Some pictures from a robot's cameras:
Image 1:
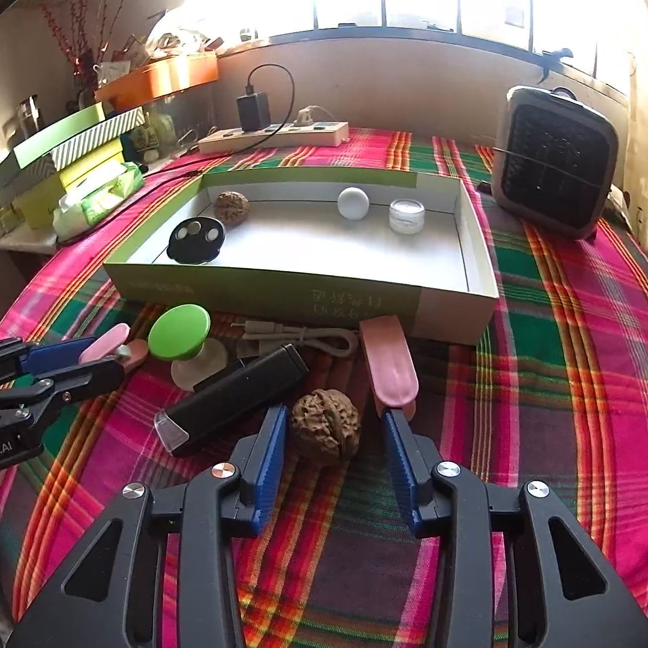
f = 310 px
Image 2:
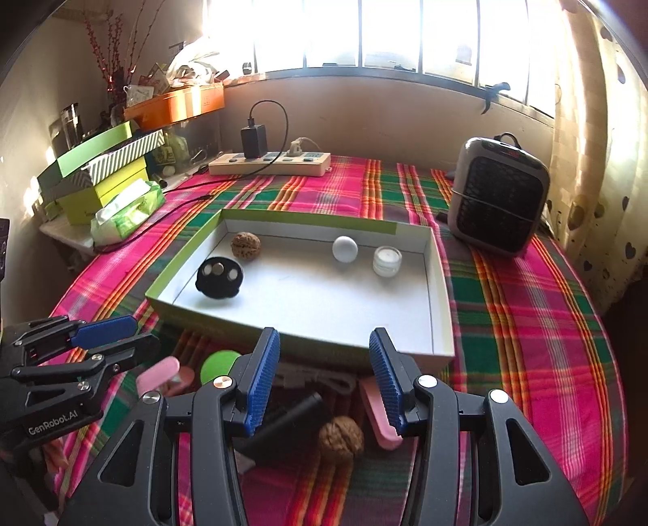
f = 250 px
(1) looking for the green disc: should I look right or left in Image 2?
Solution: left
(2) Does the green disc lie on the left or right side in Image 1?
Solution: left
